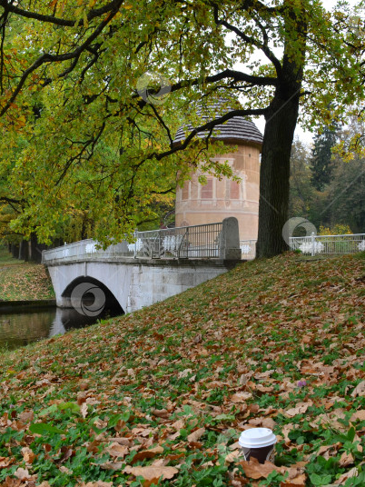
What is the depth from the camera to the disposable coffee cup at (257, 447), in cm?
230.1
